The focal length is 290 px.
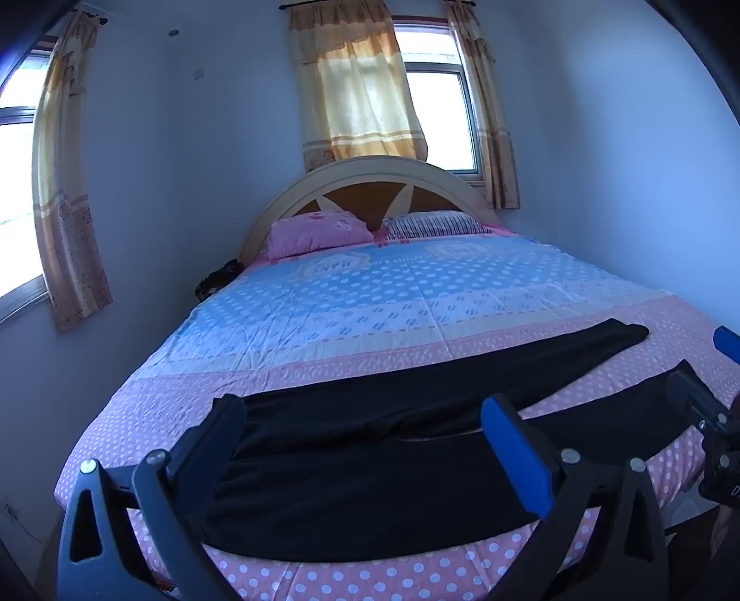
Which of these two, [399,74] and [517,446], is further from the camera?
[399,74]

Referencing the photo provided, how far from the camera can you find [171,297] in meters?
1.68

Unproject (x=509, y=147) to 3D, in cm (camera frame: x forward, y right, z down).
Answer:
(160.3, 108.5, -124.2)

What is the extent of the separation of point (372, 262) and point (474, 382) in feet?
2.81

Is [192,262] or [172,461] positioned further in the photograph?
[192,262]

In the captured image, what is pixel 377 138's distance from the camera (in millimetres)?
1701

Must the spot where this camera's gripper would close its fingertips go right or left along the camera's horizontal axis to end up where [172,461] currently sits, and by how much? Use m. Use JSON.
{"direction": "left", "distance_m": 0.056}

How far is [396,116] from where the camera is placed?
64.11 inches

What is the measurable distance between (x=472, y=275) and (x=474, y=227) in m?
0.84

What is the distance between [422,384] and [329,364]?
187mm

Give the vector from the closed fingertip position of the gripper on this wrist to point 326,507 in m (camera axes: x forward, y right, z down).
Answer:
(0.123, -0.038, 0.170)

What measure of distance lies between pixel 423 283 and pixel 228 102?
204.0cm

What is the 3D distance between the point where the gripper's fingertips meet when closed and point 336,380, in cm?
34.7

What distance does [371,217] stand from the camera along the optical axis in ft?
6.16

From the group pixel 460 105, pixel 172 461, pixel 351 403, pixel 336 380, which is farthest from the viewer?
pixel 460 105

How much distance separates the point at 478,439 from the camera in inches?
11.86

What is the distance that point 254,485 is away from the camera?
0.28 m

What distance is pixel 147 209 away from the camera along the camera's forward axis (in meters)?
1.42

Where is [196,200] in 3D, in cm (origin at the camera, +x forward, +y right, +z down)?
(179.9, -128.1, -90.4)

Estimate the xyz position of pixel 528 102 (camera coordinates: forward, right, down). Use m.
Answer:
(1.488, 1.345, -1.730)

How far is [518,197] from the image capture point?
1.77 metres

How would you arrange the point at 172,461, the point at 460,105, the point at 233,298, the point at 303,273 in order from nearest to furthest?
the point at 172,461, the point at 233,298, the point at 303,273, the point at 460,105

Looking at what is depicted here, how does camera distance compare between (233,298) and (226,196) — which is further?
(226,196)

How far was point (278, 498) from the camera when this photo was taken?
0.875 ft

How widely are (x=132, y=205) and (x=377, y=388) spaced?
6.240 ft

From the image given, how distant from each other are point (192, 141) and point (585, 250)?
3119 mm

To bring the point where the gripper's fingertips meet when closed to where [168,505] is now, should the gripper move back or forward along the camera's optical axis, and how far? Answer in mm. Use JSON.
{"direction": "back", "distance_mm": 84}
